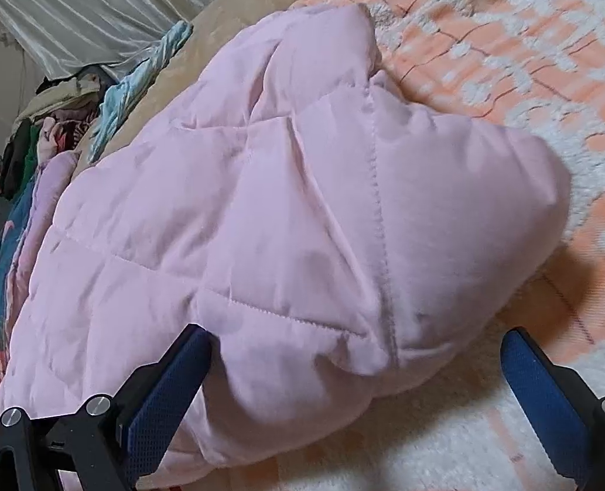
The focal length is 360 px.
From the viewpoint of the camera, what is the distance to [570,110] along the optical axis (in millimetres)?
133

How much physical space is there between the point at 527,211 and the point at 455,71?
0.162 m

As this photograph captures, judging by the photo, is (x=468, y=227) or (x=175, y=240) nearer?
(x=468, y=227)

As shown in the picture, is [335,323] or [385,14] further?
[385,14]

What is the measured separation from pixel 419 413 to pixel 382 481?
0.036m

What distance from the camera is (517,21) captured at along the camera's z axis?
0.183m

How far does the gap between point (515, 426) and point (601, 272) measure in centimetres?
6.8

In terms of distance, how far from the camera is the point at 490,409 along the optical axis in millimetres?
114

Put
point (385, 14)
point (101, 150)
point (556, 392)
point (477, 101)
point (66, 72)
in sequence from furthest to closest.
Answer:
1. point (66, 72)
2. point (101, 150)
3. point (385, 14)
4. point (477, 101)
5. point (556, 392)

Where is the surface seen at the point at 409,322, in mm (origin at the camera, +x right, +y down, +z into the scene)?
(26, 19, 85)

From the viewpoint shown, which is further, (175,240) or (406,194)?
(175,240)

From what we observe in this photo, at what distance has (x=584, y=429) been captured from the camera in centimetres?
5.1

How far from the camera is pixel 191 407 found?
4.40 inches

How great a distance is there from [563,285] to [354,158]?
0.098 meters

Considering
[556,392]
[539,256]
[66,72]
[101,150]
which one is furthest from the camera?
[66,72]

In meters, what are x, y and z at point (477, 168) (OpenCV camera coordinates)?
(0.042, -0.019, 0.079)

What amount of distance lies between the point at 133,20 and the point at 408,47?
8.264ft

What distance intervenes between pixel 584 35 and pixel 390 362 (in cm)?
22.8

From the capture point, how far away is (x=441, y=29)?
22.1 centimetres

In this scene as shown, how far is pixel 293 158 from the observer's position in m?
0.111

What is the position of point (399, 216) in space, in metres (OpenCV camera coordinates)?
(0.023, -0.007, 0.084)

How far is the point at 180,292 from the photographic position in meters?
0.123

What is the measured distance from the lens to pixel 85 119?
5.952 feet
